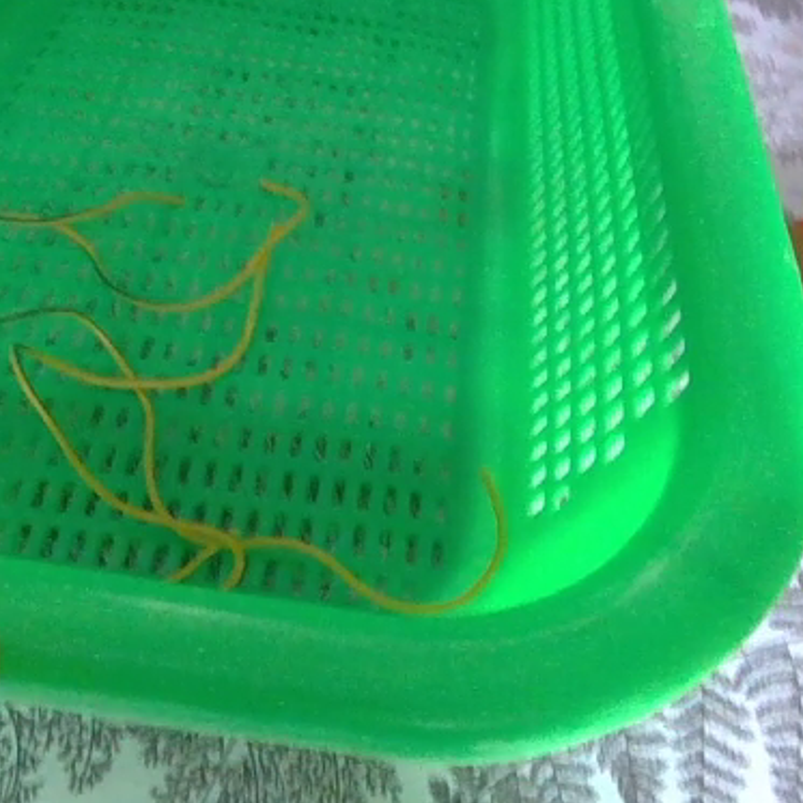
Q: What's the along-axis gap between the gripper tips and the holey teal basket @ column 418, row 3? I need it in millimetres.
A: 312 mm.
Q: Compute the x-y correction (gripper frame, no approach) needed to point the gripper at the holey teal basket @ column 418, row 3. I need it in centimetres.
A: Right by 1.2 cm, up by 3.2 cm.
